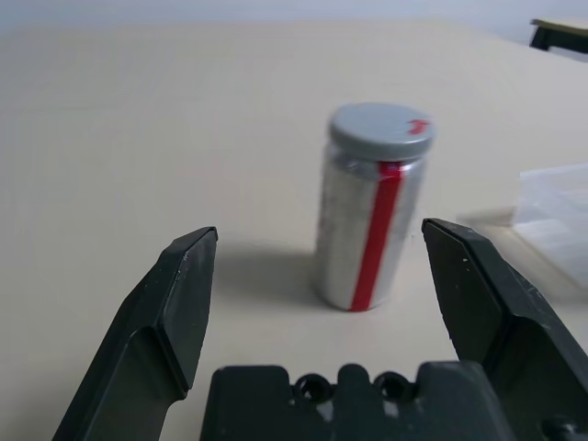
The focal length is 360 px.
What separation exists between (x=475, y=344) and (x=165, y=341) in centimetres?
7.4

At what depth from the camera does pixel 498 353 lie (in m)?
0.082

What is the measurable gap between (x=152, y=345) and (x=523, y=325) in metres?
0.079

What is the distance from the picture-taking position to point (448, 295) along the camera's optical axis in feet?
0.348

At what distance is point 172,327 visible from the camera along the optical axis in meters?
0.083

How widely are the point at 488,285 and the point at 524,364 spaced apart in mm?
18

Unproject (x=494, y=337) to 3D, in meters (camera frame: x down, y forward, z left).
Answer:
(0.026, 0.081, -0.044)

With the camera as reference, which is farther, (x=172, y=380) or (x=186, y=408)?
(x=186, y=408)

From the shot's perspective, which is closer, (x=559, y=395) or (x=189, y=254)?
(x=559, y=395)

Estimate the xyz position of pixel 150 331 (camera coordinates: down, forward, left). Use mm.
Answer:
(24, 77, 32)

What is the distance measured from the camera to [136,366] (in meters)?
0.075

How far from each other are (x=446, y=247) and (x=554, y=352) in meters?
0.044

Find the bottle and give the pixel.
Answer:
[374,207]

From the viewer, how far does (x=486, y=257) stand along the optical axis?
3.65 inches

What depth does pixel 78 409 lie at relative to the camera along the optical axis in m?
0.062

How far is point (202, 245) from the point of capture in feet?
0.366

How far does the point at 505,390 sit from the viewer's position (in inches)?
3.21

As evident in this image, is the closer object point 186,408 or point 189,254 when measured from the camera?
point 189,254
